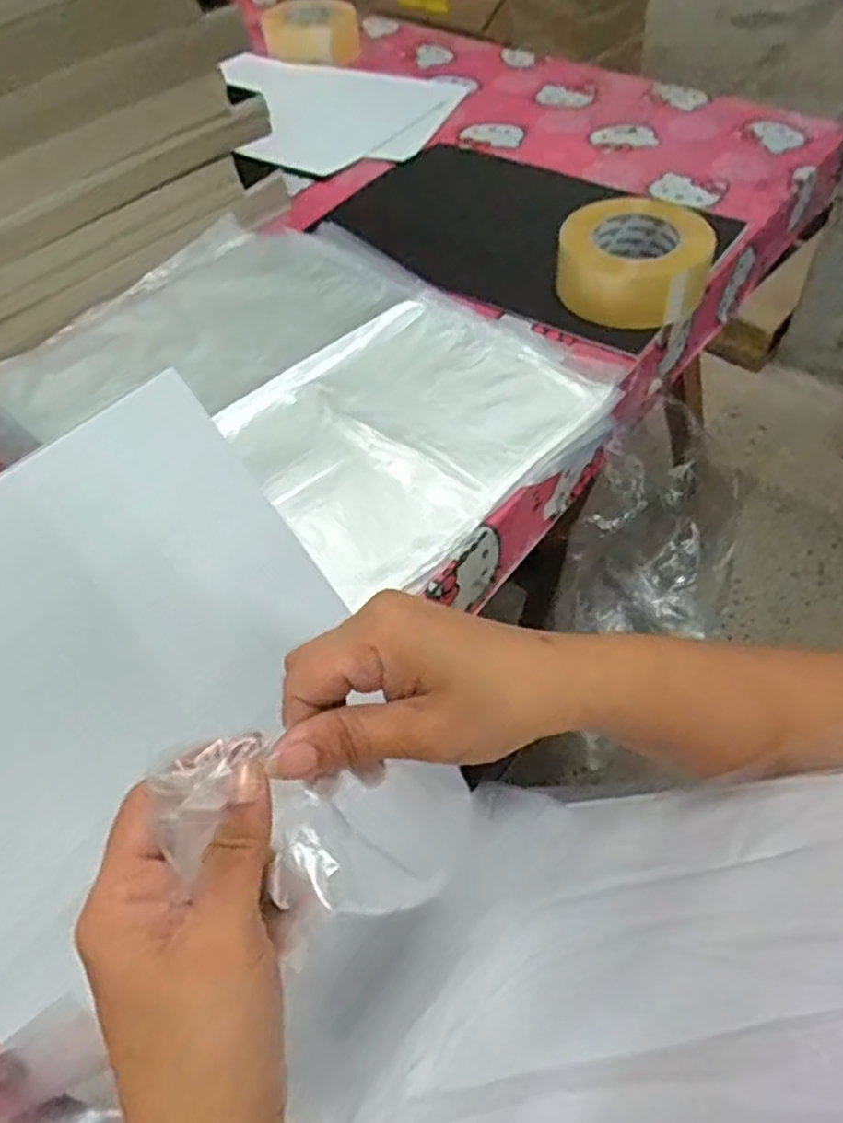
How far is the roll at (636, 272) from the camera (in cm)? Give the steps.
Edges: (557, 261), (713, 261)
Physical span ≈ 13.7 cm
Span in the image = 713 - 557 = 156 px
Focal length ≈ 740 px
Depth = focal length · physical span / span in the image = 740 · 13.7 / 156 = 65.0 cm
